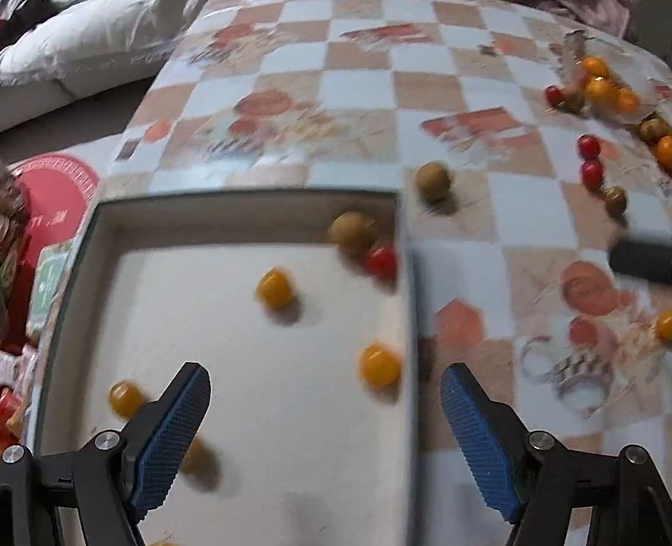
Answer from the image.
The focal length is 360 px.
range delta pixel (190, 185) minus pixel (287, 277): 5.9 cm.
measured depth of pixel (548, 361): 18.9 cm.
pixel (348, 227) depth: 20.5 cm.
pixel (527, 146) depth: 26.1 cm.
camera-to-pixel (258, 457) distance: 16.9 cm.
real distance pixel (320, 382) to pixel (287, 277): 6.1 cm.
